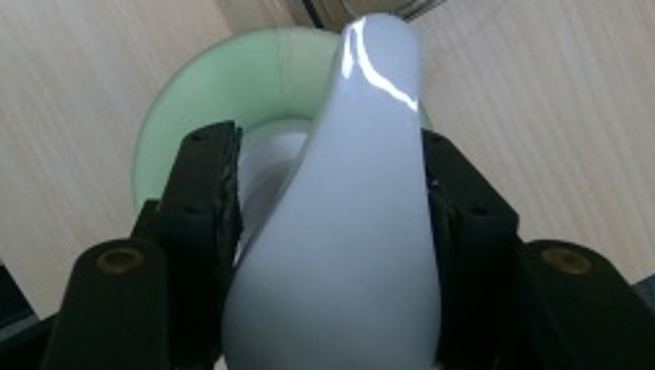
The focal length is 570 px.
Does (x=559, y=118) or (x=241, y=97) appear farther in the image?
(x=559, y=118)

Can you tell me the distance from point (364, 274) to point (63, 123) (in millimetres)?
283

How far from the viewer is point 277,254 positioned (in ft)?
0.275

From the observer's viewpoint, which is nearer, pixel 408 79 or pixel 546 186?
pixel 408 79

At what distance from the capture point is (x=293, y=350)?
0.282 feet

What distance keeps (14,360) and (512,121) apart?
33.5 cm

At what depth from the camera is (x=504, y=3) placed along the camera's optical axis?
339 millimetres

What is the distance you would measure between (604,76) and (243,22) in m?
0.221

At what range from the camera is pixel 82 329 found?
0.059 meters

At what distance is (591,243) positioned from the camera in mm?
388

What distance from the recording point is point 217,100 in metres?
0.159

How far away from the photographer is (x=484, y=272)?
84mm

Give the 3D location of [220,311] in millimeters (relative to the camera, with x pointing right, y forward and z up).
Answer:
(-16, 84, -19)

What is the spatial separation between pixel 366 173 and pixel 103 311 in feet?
0.136

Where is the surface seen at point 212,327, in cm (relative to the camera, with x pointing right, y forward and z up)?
(-1.7, 8.3, -2.1)

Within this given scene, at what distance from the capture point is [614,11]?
1.153 feet

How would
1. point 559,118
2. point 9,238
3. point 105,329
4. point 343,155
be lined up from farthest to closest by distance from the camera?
point 559,118
point 9,238
point 343,155
point 105,329

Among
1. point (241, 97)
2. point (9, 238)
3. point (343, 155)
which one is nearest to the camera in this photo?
point (343, 155)

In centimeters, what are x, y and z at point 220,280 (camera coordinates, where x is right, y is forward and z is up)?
(-1.6, 8.3, -1.4)

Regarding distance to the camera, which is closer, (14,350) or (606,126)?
(14,350)

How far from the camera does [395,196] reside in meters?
0.086

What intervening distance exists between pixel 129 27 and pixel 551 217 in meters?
0.285

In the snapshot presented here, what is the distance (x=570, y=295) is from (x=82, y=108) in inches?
11.90
